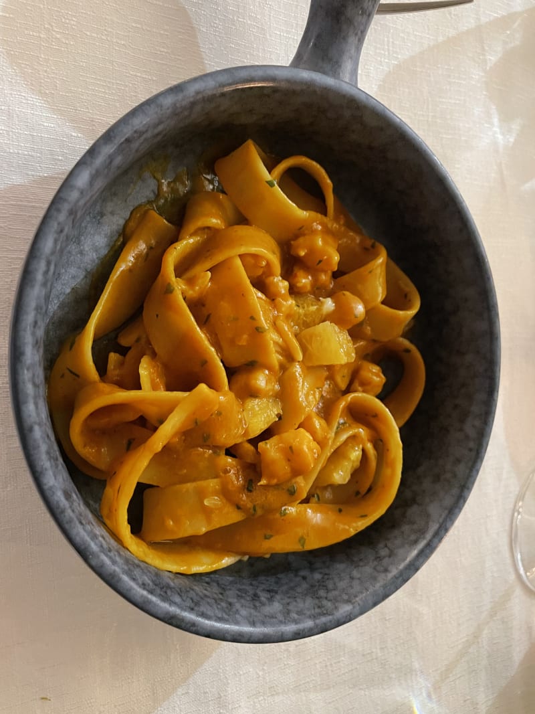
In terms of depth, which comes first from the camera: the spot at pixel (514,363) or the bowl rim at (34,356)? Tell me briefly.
The bowl rim at (34,356) is nearer.
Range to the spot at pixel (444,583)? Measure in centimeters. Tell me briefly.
It's roughly 41.6cm from the lens.
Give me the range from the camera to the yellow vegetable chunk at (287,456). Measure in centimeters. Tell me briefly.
That's 33.9cm.
